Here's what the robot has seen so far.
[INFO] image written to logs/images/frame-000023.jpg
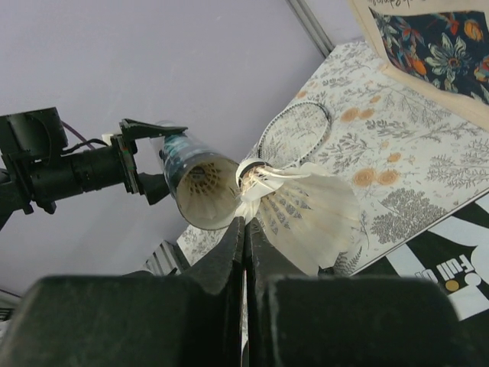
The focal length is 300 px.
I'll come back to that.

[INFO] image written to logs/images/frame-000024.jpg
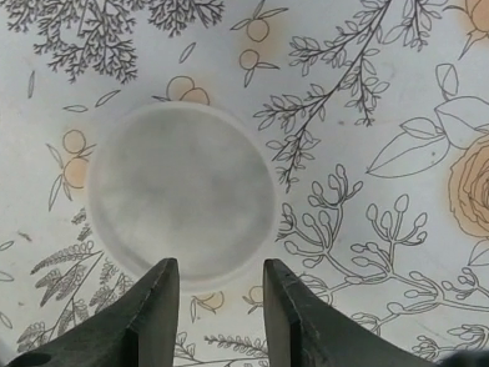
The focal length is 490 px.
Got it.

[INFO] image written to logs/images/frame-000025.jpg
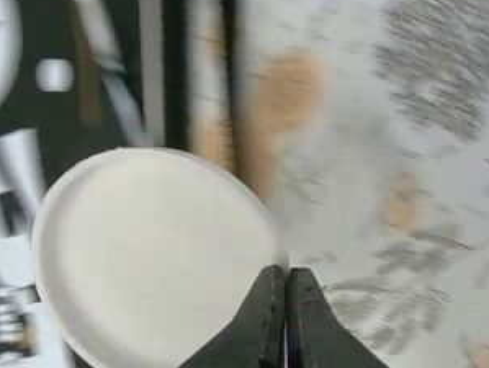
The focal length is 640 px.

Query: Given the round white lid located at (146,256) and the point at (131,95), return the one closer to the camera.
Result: The round white lid located at (146,256)
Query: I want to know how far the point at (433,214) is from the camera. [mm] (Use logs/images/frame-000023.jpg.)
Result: ~377 mm
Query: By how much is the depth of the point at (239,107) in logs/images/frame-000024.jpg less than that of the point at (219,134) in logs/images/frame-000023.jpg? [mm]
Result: 661 mm
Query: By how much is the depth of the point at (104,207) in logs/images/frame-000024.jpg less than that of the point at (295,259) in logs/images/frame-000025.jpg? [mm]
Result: 92 mm
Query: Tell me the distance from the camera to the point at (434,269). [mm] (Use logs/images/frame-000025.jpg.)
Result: ~229 mm
